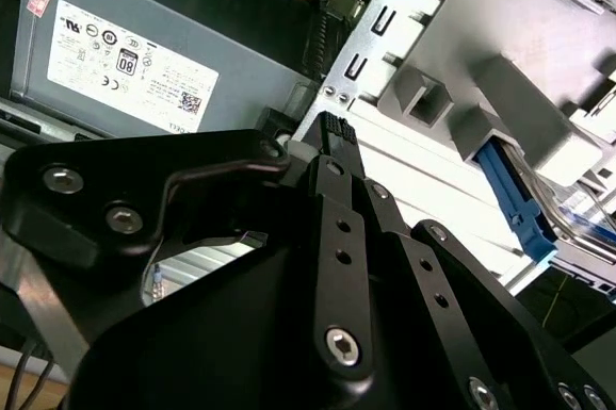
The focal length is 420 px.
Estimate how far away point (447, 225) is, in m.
0.447
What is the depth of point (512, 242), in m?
0.455
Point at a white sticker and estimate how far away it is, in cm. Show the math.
Pixel: (99, 60)
Edge pixels: (52, 38), (206, 105)
Apparent span = √((206 - 52)² + (105 - 38)²) = 168 px
Actual span ≈ 7.7 cm
Distance = focal length × actual span / apparent span = 420 × 7.7 / 168 = 19.2 cm
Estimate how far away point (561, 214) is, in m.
0.275
